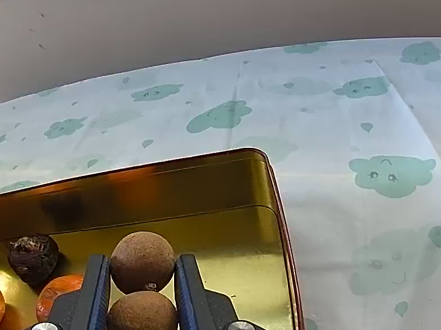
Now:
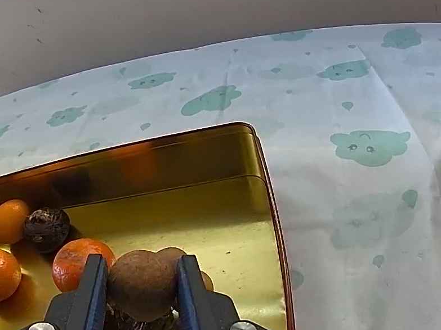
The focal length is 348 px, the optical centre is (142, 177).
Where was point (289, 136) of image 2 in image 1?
[303, 162]
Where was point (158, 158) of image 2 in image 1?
[159, 184]
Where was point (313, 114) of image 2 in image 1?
[330, 136]
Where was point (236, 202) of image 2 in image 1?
[244, 234]
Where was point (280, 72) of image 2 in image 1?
[294, 87]
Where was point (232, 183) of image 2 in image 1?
[240, 213]
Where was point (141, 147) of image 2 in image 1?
[141, 171]
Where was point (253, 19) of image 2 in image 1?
[264, 29]
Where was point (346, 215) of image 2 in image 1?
[367, 255]
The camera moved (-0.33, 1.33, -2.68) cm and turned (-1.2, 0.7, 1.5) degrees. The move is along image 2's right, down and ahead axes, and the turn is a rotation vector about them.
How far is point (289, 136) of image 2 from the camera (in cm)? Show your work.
Match in image 1: (303, 162)
Lens distortion: too large to triangulate
Estimated depth ≈ 27.1 cm
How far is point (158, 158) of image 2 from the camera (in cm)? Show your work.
Match in image 1: (159, 184)
Lens distortion: small
With the camera's turn undone = (159, 184) rotated by (1.2, -0.7, -1.5) degrees = (155, 176)
Disparity in y = 176 − 158 = 18 px
Pixels from centre = 176 − 177 = -1 px
Depth = (focal length × move down − pixels from centre × move ahead) ÷ disparity = (348 × 1.33 − (-1) × (-2.68)) ÷ 18 = (462.84 − 2.68) ÷ 18 = 460.16 ÷ 18 = 25.6 cm
